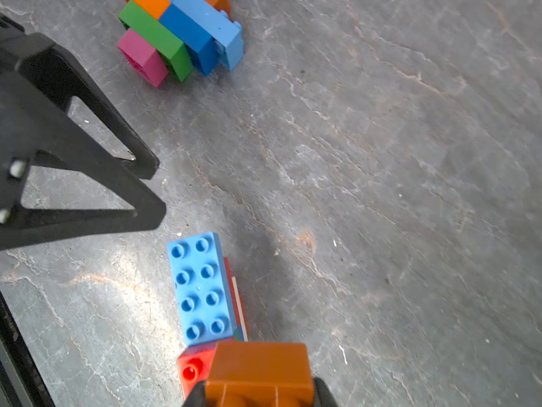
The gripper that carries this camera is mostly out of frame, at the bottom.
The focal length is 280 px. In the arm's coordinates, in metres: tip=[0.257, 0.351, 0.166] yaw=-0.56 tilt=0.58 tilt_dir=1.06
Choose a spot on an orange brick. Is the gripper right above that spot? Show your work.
Orange brick: pixel (258, 384)
Where the gripper would land: (259, 393)
Gap right in the picture ~ 0.000 m
Gap up in the picture ~ 0.009 m
Picture right, in the arm's axes = (cos(yaw), sin(yaw)) = (cos(-0.56), sin(-0.56)) = (0.847, -0.531)
Picture up, in the arm's axes = (-sin(yaw), cos(yaw)) = (0.531, 0.847)
Move = gap right * picture right + gap up * picture up = 0.000 * (0.847, -0.531) + 0.009 * (0.531, 0.847) = (0.005, 0.008) m
New position = tip + move = (0.257, 0.351) + (0.005, 0.008) = (0.262, 0.359) m
Length of the move = sqrt(0.005**2 + 0.008**2) = 0.009 m
Lined up (within 0.02 m)? 0.009 < 0.02, so yes
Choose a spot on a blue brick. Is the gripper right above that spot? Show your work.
Blue brick: pixel (203, 292)
Where the gripper would land: (259, 393)
Gap right in the picture ~ -0.038 m
Gap up in the picture ~ 0.027 m
Picture right, in the arm's axes = (cos(yaw), sin(yaw)) = (cos(-0.56), sin(-0.56)) = (0.847, -0.531)
Picture up, in the arm's axes = (-sin(yaw), cos(yaw)) = (0.531, 0.847)
Move = gap right * picture right + gap up * picture up = -0.038 * (0.847, -0.531) + 0.027 * (0.531, 0.847) = (-0.018, 0.043) m
New position = tip + move = (0.257, 0.351) + (-0.018, 0.043) = (0.239, 0.394) m
Length of the move = sqrt((-0.018)**2 + 0.043**2) = 0.047 m
Lined up (within 0.02 m)? 0.047 >= 0.02, so no
